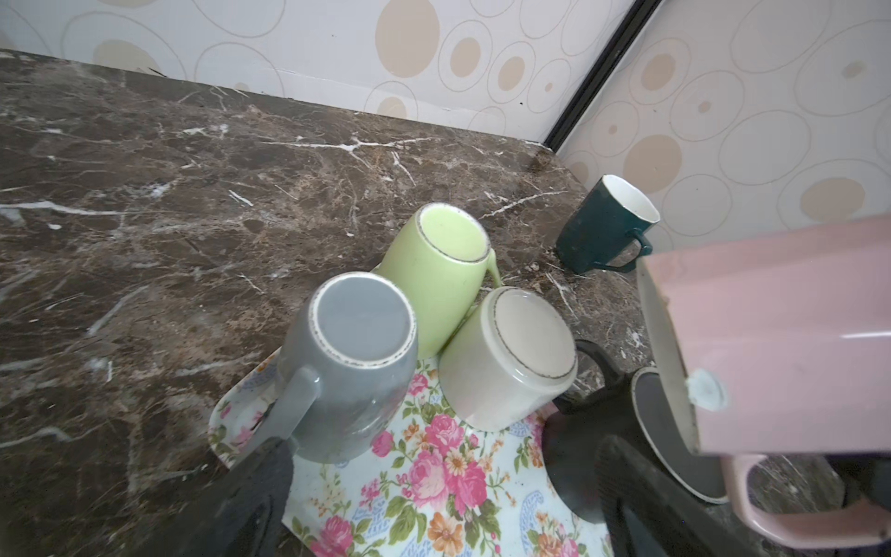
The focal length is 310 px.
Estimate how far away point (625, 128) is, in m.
0.652
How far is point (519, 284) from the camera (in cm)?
38.8
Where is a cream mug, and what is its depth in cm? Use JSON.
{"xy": [511, 357], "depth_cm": 20.2}
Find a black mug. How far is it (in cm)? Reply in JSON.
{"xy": [578, 433], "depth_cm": 23.3}
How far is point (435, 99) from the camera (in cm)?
57.0
